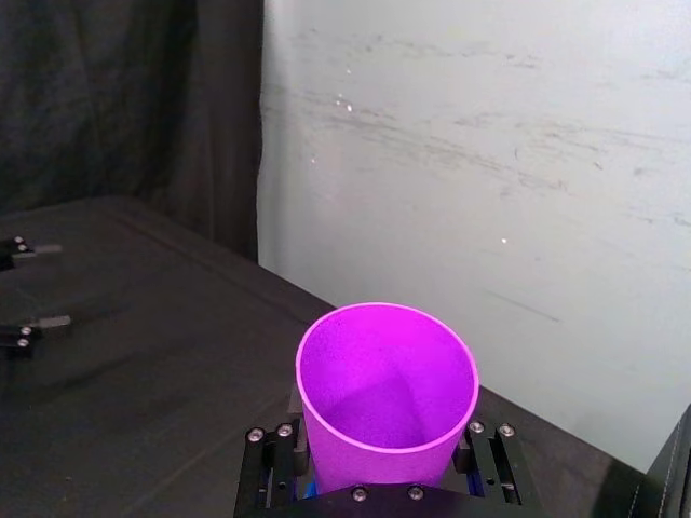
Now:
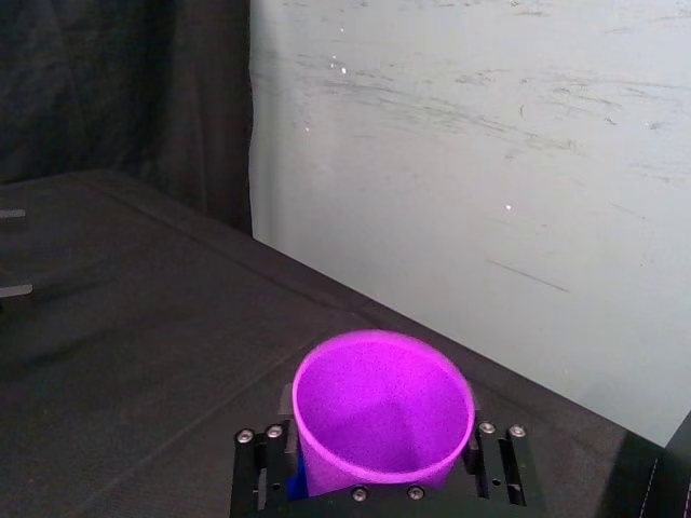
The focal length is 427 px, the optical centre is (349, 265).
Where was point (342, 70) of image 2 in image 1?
[348, 108]
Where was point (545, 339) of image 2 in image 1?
[539, 366]
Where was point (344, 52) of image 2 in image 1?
[350, 91]
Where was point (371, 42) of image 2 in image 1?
[376, 84]
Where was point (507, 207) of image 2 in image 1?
[503, 241]
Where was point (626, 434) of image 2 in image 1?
[612, 461]
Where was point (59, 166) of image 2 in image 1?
[76, 193]
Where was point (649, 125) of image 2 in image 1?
[633, 171]
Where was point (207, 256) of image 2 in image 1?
[220, 284]
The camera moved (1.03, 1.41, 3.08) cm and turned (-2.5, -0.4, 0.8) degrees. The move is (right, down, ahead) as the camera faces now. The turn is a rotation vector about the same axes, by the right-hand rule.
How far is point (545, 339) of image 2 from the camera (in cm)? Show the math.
Same point in image 1: (539, 366)
Lens distortion: small
Corrected for the turn = (539, 366) rotated by (2.5, 0.4, -0.8) degrees = (542, 344)
Shift in y = 344 - 339 = 5 px, too small to triangulate
Depth by eye ≈ 61.6 cm
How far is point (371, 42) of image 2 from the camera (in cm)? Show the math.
Same point in image 1: (376, 84)
Lens distortion: small
Corrected for the turn = (376, 84) rotated by (2.5, 0.4, -0.8) degrees = (377, 61)
Shift in y = 61 - 42 = 19 px
Pixels from centre = 61 - 265 = -204 px
Depth = (focal length * move down - pixels from centre * move ahead) / shift = (427 * 1.41 - (-204) * 3.08) / 19 = (602.07 - (-628.32)) / 19 = 1230.39 / 19 = 64.8 cm
